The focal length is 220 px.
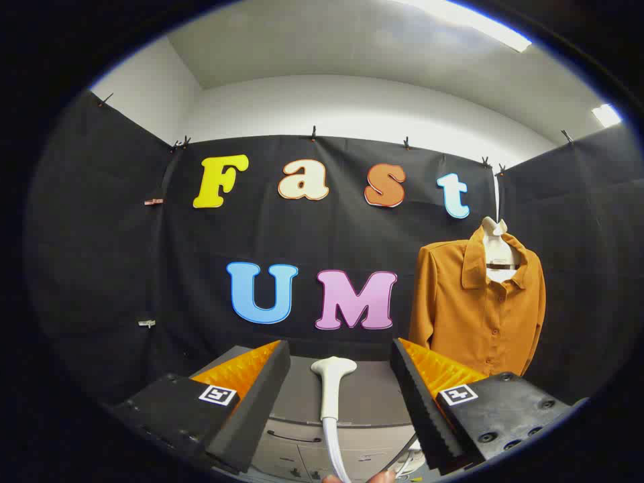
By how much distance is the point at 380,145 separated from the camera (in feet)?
3.535

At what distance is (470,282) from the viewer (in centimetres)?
40.6

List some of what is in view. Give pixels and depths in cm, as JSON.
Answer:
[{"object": "steamer", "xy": [333, 385], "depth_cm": 39.1}, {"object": "grey cabinet", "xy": [365, 403], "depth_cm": 33.6}, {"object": "orange shirt", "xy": [479, 308], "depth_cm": 38.9}]

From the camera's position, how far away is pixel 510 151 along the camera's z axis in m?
1.125

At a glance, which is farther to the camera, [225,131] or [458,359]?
[225,131]

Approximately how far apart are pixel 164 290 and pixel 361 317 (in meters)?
1.020

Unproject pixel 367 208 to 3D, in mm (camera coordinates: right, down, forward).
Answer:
(217, -183, 1021)

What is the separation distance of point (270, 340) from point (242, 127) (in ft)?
4.401

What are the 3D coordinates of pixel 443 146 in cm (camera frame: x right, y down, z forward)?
(75.1, -70.8, 111.7)

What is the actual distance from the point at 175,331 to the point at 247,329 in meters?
0.447

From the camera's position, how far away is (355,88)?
46.29 inches

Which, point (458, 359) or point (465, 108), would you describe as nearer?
point (458, 359)

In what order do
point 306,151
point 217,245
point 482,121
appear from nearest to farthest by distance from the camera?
point 217,245 < point 306,151 < point 482,121

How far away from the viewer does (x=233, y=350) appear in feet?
1.851

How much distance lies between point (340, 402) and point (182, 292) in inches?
36.39

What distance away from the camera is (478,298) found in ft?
1.298

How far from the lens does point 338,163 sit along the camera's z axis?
3.445 feet

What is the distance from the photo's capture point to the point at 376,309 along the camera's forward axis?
3.114 ft
